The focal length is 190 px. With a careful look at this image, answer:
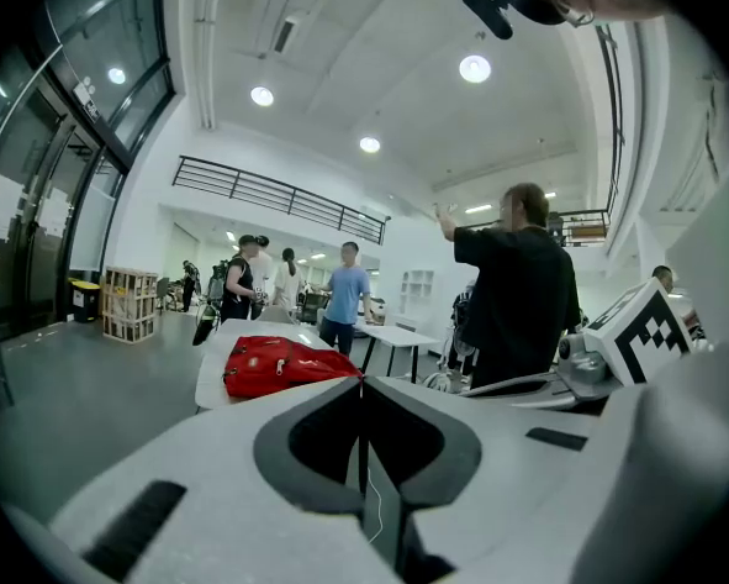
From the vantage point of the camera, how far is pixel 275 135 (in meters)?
3.548

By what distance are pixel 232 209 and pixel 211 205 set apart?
489 mm

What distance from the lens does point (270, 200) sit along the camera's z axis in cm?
385.9

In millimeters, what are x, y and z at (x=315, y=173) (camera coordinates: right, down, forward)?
(-1330, -3218, 4425)

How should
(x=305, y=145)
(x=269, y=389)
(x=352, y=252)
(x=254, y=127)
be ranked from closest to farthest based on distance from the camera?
(x=269, y=389)
(x=352, y=252)
(x=254, y=127)
(x=305, y=145)

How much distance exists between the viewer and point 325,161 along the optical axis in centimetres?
451.3

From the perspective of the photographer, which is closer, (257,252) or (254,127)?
(257,252)

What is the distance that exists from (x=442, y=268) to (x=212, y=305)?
388.5 cm

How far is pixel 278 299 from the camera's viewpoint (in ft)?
8.378

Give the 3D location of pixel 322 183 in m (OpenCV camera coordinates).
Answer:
(-1.136, -2.967, 4.557)

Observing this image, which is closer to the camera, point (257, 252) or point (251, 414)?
point (251, 414)

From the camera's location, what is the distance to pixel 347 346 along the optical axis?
84.72 inches

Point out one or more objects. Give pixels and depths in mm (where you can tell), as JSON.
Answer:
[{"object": "table", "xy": [397, 337]}, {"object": "backpack", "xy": [289, 366], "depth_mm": 503}]

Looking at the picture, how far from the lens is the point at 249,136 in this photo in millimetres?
3347

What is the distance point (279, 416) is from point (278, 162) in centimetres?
546.8

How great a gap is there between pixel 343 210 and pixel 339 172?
1.219 metres

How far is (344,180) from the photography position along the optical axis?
4916 millimetres

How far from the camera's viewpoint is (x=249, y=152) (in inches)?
135.03
